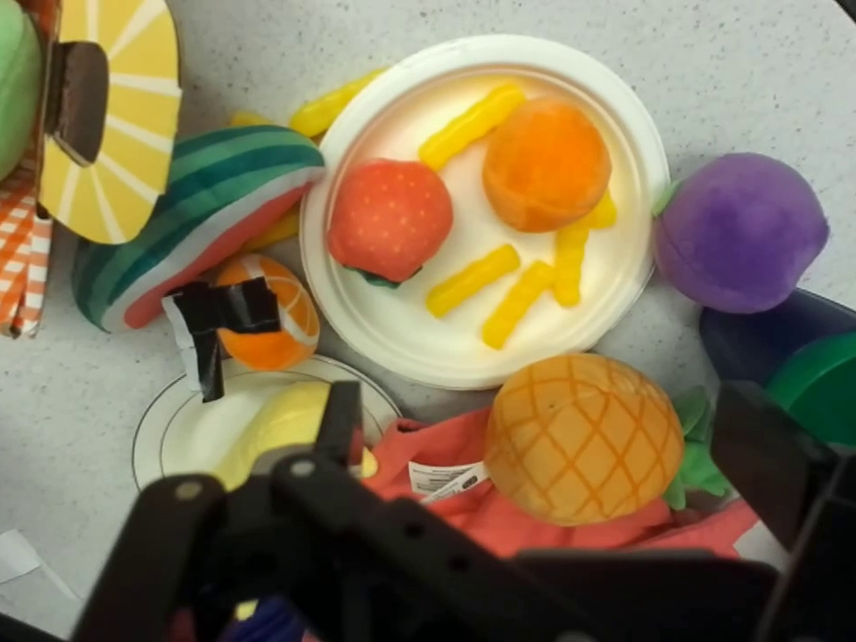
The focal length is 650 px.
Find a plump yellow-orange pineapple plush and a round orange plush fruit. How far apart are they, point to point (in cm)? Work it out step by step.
Plump yellow-orange pineapple plush: at (588, 437), depth ≈ 29.7 cm
Round orange plush fruit: at (547, 164), depth ≈ 25.9 cm
Difference in the image plane ≈ 11.8 cm
Depth difference = 29.7 - 25.9 = 3.8 cm
Straight-line distance = √(difference in the image plane² + depth difference²) = √(11.8² + 3.8²) = 12.4 cm
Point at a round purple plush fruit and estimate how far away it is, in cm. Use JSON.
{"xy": [740, 232], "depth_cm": 26.8}
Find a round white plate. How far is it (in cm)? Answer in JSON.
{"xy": [489, 51], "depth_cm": 27.1}
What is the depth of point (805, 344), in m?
0.28
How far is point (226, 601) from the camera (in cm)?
11.2
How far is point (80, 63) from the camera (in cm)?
18.5
